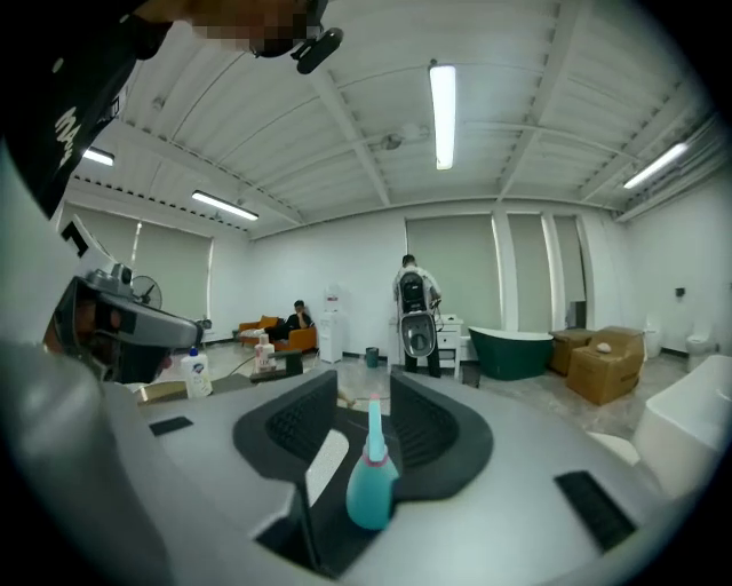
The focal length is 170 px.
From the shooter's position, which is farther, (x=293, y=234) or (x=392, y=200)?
(x=293, y=234)

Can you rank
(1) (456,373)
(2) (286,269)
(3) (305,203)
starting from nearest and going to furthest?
(1) (456,373)
(3) (305,203)
(2) (286,269)

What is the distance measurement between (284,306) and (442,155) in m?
3.81

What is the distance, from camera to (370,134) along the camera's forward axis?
4.954ft

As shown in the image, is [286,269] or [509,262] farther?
[286,269]

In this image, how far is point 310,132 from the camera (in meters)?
1.42

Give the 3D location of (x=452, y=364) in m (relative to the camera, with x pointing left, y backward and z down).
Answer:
(-1.144, -2.085, 1.005)

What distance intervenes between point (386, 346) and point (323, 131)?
10.246 feet

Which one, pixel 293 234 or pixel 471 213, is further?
pixel 293 234

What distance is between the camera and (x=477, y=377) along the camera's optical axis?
183.8cm

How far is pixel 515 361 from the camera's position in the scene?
1.66m

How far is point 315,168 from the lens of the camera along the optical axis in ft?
6.67

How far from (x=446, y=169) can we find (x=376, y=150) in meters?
1.02

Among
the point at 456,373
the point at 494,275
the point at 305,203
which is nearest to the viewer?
the point at 456,373

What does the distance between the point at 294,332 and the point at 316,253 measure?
161.6 cm

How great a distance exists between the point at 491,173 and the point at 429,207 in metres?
1.14

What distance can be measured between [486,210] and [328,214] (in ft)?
9.35

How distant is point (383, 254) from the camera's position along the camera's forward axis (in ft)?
9.80

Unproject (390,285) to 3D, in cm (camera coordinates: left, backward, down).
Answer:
(-39.8, -292.9, -7.4)

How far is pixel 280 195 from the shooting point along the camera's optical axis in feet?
8.44

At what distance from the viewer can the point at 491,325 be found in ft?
7.88

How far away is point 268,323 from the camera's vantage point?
11.592ft

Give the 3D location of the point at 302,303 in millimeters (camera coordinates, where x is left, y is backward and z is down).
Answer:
(1250, -3210, 270)
